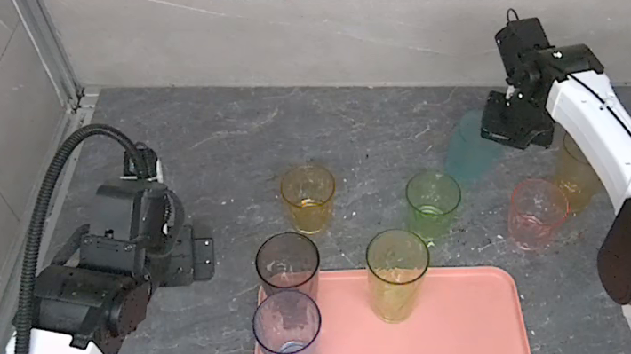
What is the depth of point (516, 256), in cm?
100.6
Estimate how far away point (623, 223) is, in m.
0.631
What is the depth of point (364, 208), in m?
1.068
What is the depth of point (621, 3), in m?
1.146
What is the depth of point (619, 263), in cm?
65.3
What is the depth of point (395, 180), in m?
1.106
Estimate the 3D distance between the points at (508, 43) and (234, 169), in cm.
51.5
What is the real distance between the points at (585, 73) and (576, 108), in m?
0.055
